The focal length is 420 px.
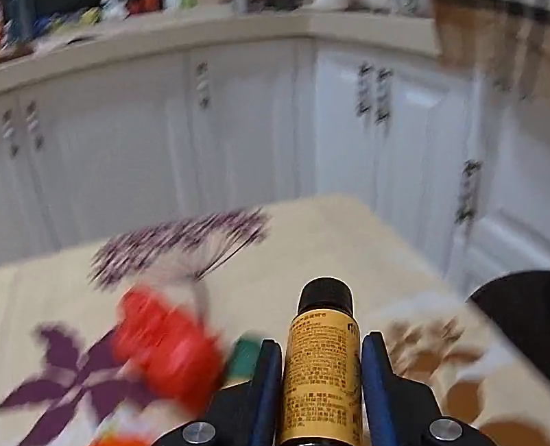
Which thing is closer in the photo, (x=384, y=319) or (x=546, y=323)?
(x=384, y=319)

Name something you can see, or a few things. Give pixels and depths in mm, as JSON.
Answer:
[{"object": "black cap", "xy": [326, 294], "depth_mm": 141}, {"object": "crumpled red wrapper", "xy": [164, 350], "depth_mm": 219}]

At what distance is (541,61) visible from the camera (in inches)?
16.81

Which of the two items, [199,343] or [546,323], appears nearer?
[199,343]

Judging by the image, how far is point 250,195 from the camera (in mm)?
1271

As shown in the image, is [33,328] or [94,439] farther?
[33,328]

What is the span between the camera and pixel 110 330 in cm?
29.2

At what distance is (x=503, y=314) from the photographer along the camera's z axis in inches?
16.05

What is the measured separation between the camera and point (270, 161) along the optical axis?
1238 mm

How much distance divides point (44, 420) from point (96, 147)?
36.20 inches

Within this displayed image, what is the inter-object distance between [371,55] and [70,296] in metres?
0.80

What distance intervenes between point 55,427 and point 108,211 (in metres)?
0.97

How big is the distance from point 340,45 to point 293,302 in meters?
0.86

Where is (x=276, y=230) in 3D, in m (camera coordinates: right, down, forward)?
(0.002, 0.007, 0.393)

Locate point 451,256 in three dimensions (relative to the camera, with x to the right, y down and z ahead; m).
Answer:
(0.350, 0.065, 0.784)

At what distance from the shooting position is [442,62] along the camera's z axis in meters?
0.55

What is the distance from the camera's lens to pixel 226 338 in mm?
278

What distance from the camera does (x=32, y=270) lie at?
367 mm
